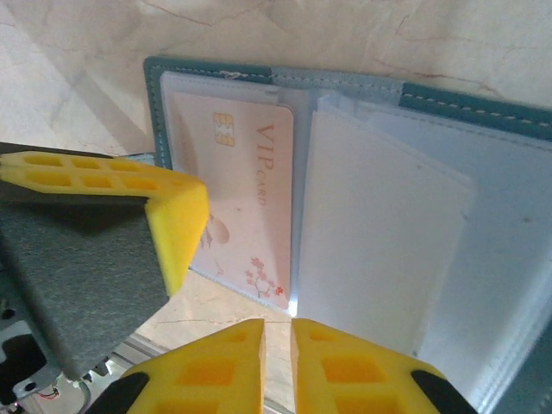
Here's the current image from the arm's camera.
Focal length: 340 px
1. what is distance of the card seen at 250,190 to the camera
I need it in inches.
5 inches.
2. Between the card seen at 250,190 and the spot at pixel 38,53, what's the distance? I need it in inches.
5 inches.
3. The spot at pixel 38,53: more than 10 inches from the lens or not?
No.
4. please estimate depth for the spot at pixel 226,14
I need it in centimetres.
11 centimetres.
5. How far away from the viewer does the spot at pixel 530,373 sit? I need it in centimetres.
11 centimetres.
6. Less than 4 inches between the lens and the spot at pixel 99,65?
No.
